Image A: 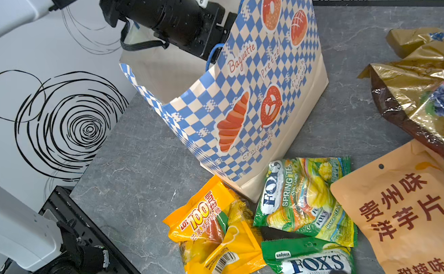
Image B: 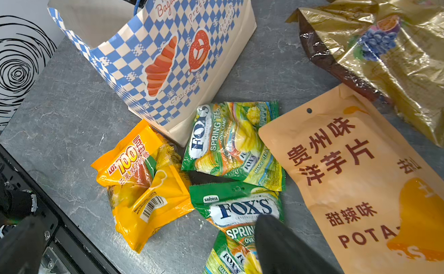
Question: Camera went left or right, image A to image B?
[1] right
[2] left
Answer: 1

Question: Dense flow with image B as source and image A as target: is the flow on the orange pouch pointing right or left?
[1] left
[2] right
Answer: 2

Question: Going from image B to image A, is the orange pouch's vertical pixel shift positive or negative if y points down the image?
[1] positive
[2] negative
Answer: 1

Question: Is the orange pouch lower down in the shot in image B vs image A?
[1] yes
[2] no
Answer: 2

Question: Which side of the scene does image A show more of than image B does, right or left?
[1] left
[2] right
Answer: 1

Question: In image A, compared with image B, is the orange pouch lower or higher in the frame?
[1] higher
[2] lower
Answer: 2

